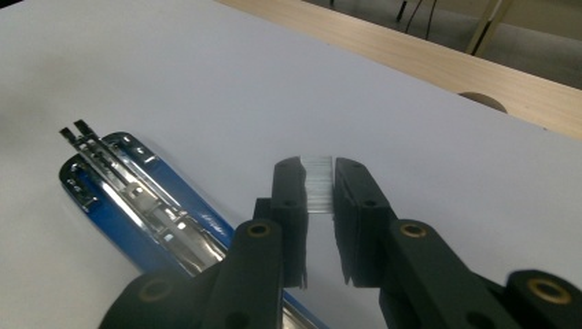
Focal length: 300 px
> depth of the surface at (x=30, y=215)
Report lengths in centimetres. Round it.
Depth: 20cm.
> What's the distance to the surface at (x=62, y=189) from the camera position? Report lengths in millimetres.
208mm or so.
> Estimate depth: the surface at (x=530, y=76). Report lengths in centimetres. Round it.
The camera is 30cm from the surface at (x=530, y=76).
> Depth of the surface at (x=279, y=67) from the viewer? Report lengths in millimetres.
The depth is 286mm.
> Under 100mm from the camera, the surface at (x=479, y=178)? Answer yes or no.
No.
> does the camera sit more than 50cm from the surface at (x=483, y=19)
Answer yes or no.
Yes.
